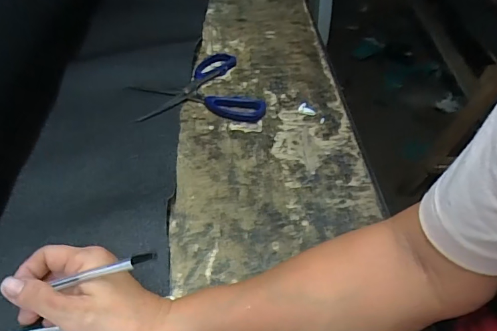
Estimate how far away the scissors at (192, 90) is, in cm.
54.9
